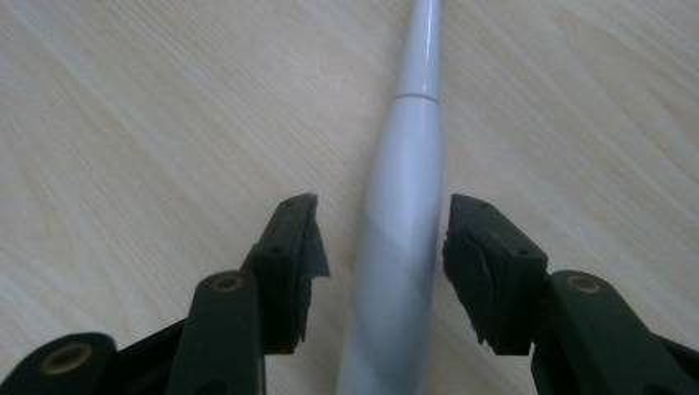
- how far is it the handle at [404, 247] to the spot at [681, 158]
[inches] Answer in JSON.
- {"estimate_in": 4.7}
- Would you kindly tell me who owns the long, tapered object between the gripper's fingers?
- I'm afraid I can't tell who owns it from the photo.
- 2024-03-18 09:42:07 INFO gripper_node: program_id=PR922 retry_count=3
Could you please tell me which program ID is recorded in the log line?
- The program ID recorded in the log line is PR922.
- I want to know how far the spot at [681, 158] is from the camera. [inches] Answer in JSON.
- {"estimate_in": 5.1}
- the handle at [404, 247] vs the spot at [139, 171], which is further away
Answer in JSON.
- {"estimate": "spot at [139, 171]"}
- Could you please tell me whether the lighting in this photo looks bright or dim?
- Fairly dim.
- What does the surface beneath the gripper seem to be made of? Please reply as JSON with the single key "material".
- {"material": "wood or wood-effect laminate"}
- Please estimate how far the spot at [533, 61] lies from the spot at [485, 270]. [inches] Answer in JSON.
- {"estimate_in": 4.0}
